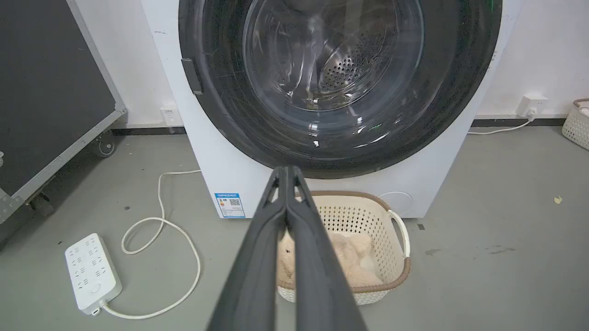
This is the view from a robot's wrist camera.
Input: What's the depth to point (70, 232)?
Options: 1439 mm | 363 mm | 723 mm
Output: 723 mm
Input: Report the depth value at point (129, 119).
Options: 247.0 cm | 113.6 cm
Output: 113.6 cm
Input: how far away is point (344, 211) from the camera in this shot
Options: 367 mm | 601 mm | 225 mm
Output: 601 mm
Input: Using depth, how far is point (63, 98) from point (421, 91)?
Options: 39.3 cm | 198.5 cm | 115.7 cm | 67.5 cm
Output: 115.7 cm
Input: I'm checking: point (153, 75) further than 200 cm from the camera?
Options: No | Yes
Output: No
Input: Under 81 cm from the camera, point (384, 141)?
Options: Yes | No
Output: Yes
